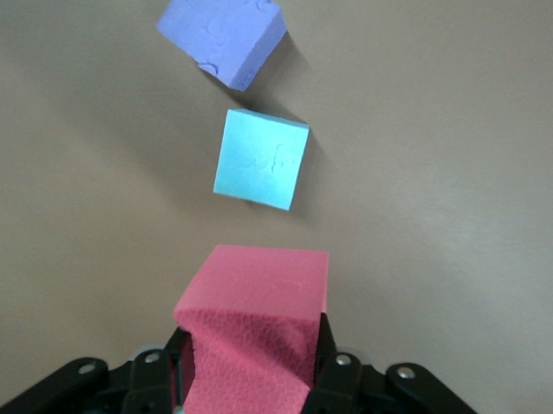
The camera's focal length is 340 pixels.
More than 20 cm between the camera and the spot at pixel (33, 85)?
(A) Yes
(B) No
(A)
Give me the depth of the spot at pixel (361, 49).
(A) 14.1 cm
(B) 53.2 cm
(C) 7.2 cm
(D) 27.4 cm
(D)
Measure the straight-line distance from the spot at pixel (463, 98) to the spot at pixel (361, 49).
(A) 6.4 cm
(B) 4.5 cm
(C) 9.2 cm
(C)
State how much farther from the camera the spot at pixel (88, 191) is than the spot at pixel (463, 98).
(A) 2.9 cm
(B) 5.2 cm
(B)
Report the depth value at the spot at pixel (504, 136).
(A) 59.3 cm
(B) 28.1 cm
(B)
Please estimate how far the spot at pixel (120, 343) lies from the spot at pixel (88, 191).
(A) 28.8 cm
(B) 10.5 cm
(C) 17.4 cm
(D) 47.7 cm
(C)
Kindly provide the distance between the spot at pixel (504, 136) and the spot at pixel (80, 179).
(A) 20.8 cm
(B) 38.1 cm
(B)
What's the z-distance of the spot at pixel (80, 179) from the camera?
(A) 32.6 cm
(B) 22.9 cm
(C) 11.4 cm
(D) 16.2 cm
(A)
